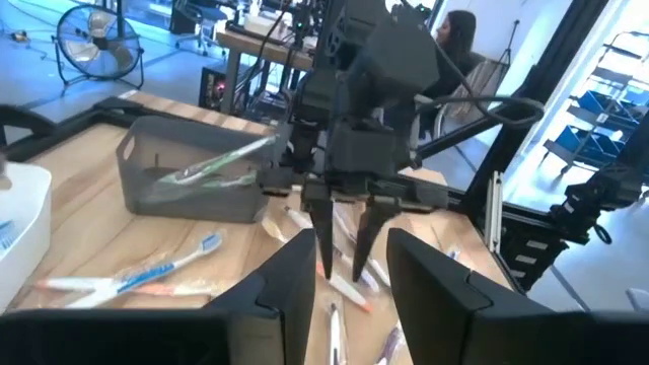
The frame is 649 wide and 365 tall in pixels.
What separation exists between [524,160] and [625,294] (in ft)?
6.335

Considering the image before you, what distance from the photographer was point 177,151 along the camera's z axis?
50.3cm

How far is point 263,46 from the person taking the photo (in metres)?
1.682

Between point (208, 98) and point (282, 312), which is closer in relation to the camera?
point (282, 312)

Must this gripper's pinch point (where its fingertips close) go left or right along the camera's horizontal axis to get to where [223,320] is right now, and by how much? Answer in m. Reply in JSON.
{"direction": "left", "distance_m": 0.021}

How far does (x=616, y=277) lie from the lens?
2.385m

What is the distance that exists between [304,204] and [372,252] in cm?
20.8

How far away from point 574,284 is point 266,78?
2.739 m

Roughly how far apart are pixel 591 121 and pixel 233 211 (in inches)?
174.97

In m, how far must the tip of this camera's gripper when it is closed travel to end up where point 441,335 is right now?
0.045

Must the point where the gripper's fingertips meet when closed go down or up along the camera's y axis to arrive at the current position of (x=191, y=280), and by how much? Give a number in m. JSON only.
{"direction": "down", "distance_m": 0.082}

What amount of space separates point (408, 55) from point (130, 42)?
3364mm

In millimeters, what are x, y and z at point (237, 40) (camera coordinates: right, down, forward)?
(-462, -757, 1698)

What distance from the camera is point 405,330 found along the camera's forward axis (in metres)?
0.090

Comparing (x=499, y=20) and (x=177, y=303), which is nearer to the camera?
(x=177, y=303)

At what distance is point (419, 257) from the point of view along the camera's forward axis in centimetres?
8.3

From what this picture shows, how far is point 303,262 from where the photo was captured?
0.258 ft

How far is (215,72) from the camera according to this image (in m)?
2.302

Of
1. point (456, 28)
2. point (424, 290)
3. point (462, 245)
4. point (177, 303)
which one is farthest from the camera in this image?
point (456, 28)

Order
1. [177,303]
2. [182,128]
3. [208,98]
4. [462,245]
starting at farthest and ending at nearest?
[208,98] → [462,245] → [182,128] → [177,303]

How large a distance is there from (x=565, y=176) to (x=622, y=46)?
143.6cm

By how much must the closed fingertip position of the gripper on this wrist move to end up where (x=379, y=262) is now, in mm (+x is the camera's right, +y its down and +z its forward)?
(65, 90, 357)

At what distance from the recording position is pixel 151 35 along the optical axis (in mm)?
3735

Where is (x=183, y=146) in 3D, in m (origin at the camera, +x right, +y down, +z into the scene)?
(-0.220, -0.060, 0.501)

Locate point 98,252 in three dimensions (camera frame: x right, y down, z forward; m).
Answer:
(-0.244, 0.072, 0.348)

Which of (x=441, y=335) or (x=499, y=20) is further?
(x=499, y=20)

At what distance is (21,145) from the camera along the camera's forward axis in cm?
44.4
